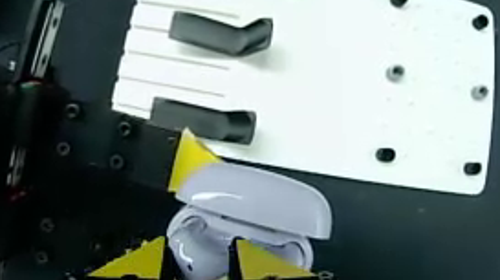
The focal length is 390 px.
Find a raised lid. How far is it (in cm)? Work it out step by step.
Pixel: (259, 202)
Opposite edges: (252, 222), (264, 170)
Apparent size = √((264 - 252)² + (222 - 170)²) = 53 px
Actual size ≈ 1.6 cm
Distance = focal length · actual size / apparent size = 390 · 1.6 / 53 = 11.8 cm
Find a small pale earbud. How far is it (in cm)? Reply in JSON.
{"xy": [198, 249], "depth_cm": 10.9}
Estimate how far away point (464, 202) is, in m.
0.249
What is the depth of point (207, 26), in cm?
25.3
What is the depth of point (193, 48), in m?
0.279
